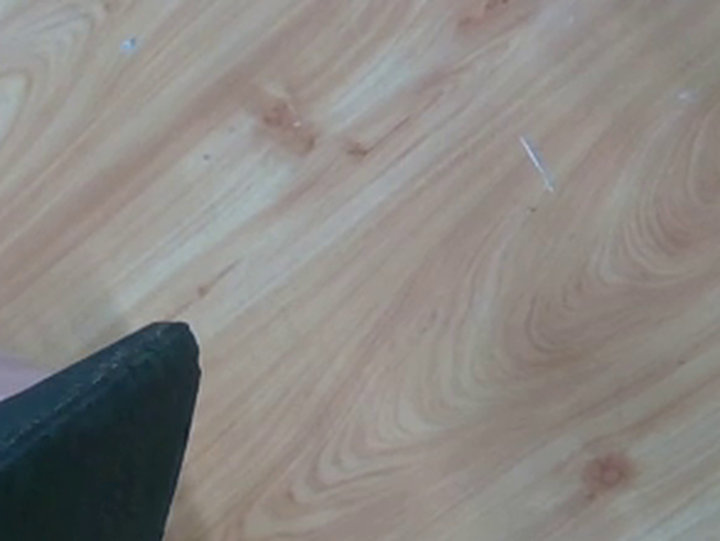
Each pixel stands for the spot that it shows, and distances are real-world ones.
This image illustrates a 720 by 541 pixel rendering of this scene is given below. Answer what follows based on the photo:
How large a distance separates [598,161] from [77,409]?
0.236m

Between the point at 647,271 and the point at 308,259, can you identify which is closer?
the point at 647,271

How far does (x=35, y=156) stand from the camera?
40.0cm

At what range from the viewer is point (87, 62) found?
399mm

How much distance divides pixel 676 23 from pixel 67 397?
26.1cm

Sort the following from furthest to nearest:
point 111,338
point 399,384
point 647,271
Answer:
point 111,338 > point 399,384 > point 647,271

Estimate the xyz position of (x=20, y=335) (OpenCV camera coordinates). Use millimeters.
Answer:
(-130, 25, 387)

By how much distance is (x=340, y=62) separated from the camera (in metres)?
0.357

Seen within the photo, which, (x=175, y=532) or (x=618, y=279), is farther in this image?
(x=175, y=532)

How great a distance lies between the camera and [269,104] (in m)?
0.365

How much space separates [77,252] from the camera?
1.261ft

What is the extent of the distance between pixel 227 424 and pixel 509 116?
147mm

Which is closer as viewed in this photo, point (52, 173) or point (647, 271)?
point (647, 271)

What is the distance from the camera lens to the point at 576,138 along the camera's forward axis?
0.319 meters

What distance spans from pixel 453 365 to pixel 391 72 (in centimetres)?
10.8

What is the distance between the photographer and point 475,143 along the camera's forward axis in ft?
1.089

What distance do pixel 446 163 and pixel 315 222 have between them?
0.052 meters

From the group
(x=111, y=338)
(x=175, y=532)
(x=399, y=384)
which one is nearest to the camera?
(x=399, y=384)

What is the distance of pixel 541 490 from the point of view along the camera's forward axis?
0.999 feet

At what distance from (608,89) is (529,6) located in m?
0.043

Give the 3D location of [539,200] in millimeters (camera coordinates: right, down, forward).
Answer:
(61, -24, 320)

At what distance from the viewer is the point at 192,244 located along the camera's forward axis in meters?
0.366

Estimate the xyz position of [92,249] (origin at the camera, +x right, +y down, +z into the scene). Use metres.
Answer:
(-0.102, -0.008, 0.382)
